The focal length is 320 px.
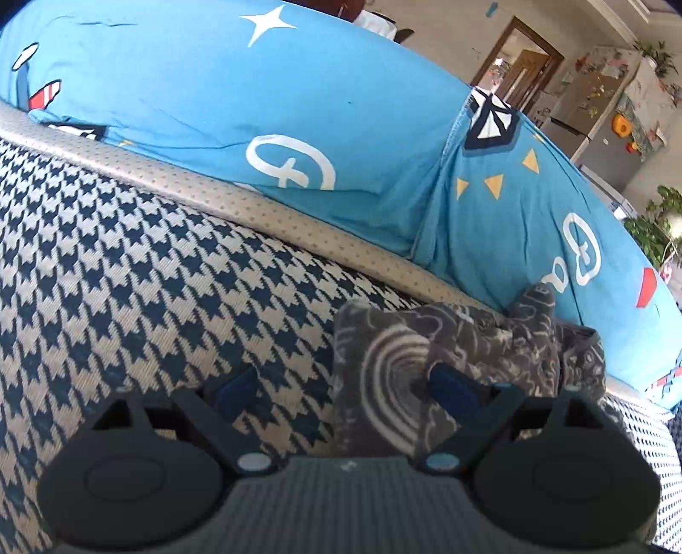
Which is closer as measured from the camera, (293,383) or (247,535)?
(247,535)

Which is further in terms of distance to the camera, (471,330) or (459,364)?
(471,330)

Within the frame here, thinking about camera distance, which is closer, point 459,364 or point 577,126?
point 459,364

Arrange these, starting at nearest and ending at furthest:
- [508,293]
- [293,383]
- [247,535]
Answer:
[247,535] → [293,383] → [508,293]

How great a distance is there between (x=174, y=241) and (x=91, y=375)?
106mm

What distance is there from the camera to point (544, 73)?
2752 mm

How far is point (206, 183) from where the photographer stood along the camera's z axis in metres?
0.23

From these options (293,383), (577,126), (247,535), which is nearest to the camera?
(247,535)

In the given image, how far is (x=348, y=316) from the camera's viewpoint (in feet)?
0.55

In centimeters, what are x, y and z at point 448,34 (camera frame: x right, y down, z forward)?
(118.0, -304.7, 265.1)

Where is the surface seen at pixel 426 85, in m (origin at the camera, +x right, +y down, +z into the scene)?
(0.063, -0.168, 0.209)

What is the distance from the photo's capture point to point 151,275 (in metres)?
0.17

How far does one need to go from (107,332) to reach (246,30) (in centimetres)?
24.6

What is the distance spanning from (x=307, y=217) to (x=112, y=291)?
0.511 ft

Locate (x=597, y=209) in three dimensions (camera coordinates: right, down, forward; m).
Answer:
(0.267, -0.091, 0.253)

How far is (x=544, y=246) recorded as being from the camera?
0.26 meters

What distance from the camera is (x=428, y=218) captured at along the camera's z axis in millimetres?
248

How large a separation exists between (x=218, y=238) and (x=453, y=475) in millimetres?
207

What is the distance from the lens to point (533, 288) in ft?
0.87

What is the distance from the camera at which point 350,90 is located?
0.21 m

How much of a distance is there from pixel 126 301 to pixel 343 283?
150mm

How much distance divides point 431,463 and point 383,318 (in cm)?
11.1

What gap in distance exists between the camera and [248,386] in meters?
0.14
